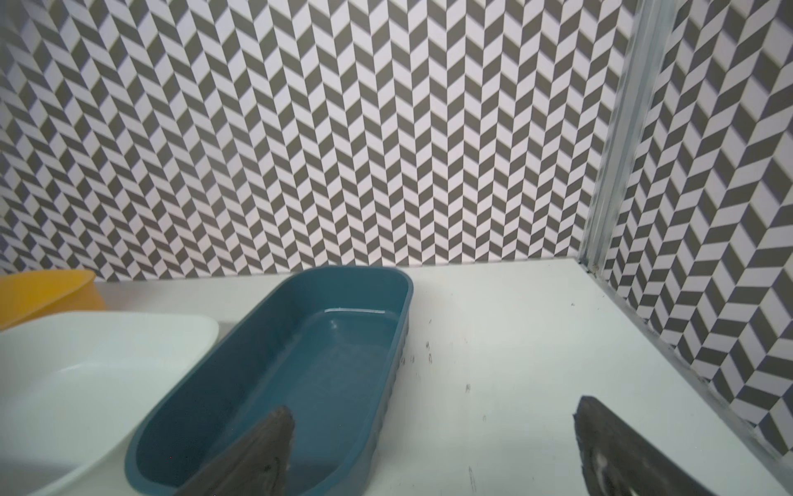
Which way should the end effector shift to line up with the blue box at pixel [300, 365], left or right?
Left

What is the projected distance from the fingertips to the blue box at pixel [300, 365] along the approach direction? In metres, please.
Roughly 0.152 meters

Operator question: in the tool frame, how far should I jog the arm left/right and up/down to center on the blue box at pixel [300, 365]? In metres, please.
Left by 0.118 meters / down by 0.144 meters

